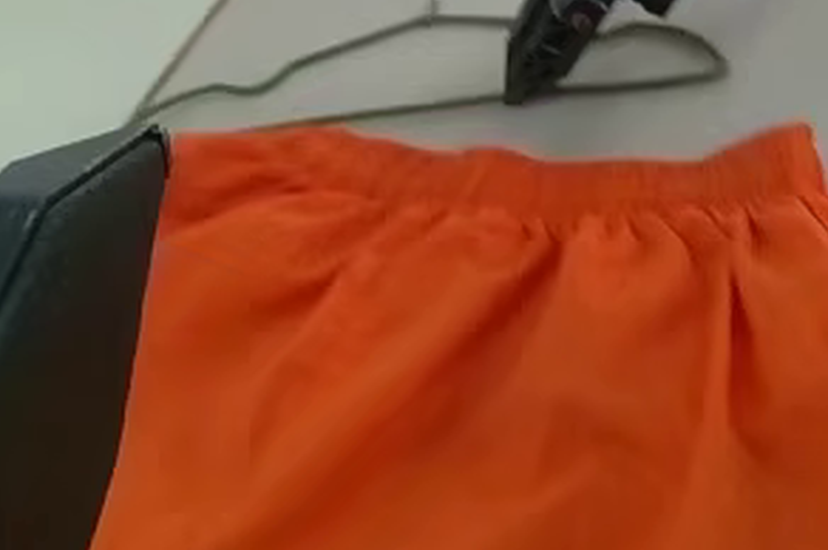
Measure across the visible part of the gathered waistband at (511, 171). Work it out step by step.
True span ≈ 19.9 cm
Edge pixels: (287, 173), (821, 170)
Apparent span = √((821 − 287)² + (173 − 170)²) = 534 px
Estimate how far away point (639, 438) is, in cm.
29.0
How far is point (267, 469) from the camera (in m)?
0.322
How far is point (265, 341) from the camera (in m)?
0.373
